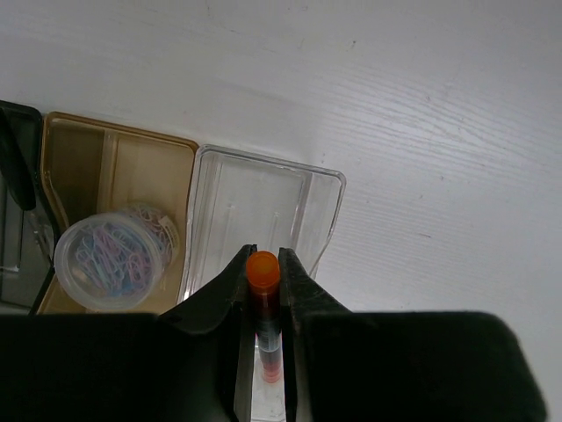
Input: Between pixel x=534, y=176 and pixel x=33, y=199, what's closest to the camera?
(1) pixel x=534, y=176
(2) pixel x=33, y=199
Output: (2)
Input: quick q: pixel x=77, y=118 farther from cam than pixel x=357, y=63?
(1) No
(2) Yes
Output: (1)
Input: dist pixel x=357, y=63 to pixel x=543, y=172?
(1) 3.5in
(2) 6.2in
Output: (2)
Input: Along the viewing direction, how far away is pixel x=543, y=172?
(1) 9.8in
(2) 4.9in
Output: (1)
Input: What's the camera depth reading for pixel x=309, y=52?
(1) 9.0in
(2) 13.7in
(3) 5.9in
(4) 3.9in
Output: (1)
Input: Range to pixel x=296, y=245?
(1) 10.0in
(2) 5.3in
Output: (1)
